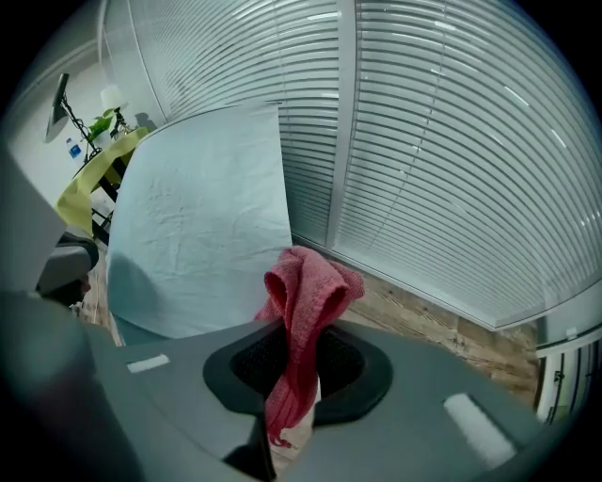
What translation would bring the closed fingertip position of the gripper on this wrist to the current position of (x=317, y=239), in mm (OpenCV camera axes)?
(87, -62, 582)

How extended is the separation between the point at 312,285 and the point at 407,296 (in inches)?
28.53

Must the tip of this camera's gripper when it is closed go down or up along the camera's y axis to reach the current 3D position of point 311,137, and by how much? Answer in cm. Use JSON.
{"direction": "up", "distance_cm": 34.3}

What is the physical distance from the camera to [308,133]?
0.34m

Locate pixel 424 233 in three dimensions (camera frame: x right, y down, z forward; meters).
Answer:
(0.399, -0.024, 0.374)

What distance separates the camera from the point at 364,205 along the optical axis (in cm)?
43.5

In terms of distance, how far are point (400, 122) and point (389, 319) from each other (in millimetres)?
689

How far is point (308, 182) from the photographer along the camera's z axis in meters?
0.47

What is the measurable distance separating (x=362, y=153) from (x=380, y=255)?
41.9cm

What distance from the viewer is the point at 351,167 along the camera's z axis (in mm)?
361

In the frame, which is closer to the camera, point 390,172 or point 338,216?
point 390,172

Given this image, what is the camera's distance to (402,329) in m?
0.48

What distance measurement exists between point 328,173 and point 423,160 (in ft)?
0.85

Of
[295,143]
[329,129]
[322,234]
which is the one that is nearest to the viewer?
[329,129]

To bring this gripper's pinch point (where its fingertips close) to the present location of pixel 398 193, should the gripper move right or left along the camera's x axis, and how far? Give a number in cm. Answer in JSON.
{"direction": "right", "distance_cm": 27.8}

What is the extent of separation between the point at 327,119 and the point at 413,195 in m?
0.30

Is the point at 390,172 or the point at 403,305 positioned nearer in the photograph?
the point at 390,172

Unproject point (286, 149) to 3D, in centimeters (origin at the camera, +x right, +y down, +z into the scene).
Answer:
(-4.8, -29.9, 41.2)

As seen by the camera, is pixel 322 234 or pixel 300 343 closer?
pixel 300 343

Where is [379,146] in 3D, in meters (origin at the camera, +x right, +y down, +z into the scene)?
(0.190, -0.230, 0.281)

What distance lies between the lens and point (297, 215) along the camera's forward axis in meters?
0.63

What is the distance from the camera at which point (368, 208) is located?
1.428 feet

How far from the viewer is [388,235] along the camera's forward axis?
18.42 inches

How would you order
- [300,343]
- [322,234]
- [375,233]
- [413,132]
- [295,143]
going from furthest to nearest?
1. [322,234]
2. [375,233]
3. [295,143]
4. [413,132]
5. [300,343]

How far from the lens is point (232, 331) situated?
2.67 inches

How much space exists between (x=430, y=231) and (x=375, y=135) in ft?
1.08

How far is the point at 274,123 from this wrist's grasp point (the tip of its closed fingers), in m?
0.22
